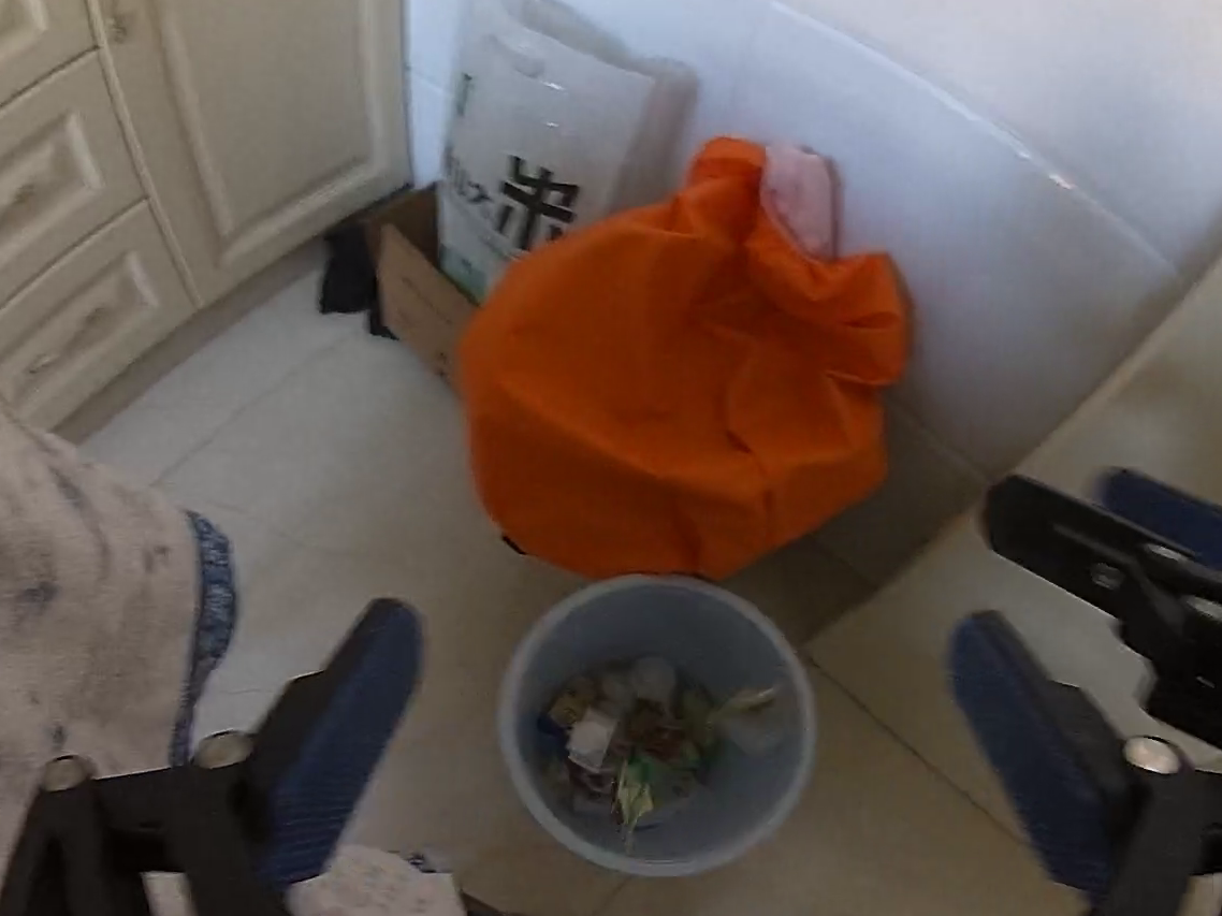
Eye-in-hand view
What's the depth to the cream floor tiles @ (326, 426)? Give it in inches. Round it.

33 inches from the camera.

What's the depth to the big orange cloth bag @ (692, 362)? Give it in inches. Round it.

22 inches from the camera.

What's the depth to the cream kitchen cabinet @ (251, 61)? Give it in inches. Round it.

24 inches from the camera.

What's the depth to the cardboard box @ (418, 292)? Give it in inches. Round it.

32 inches from the camera.

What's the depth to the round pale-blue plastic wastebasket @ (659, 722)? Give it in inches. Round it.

26 inches from the camera.

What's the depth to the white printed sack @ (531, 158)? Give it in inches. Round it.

23 inches from the camera.

